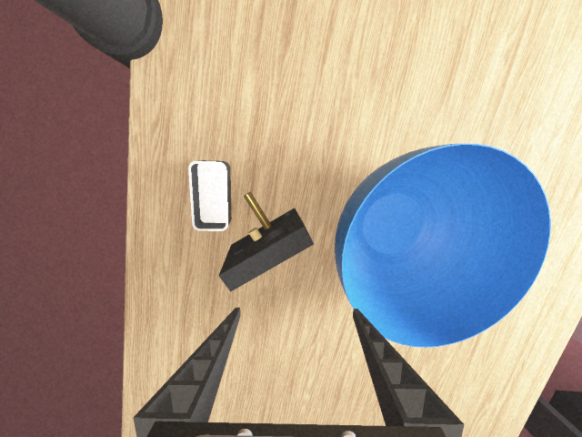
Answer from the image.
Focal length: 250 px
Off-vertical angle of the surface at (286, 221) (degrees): 0
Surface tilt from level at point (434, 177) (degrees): 45
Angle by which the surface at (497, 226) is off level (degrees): 69
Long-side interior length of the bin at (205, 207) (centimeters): 7.9
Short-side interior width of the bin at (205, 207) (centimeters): 3.8
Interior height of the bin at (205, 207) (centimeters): 2.8
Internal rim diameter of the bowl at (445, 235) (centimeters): 21.5
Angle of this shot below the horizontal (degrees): 74
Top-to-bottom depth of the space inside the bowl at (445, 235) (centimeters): 11.4
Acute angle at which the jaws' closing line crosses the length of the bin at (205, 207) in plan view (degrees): 88
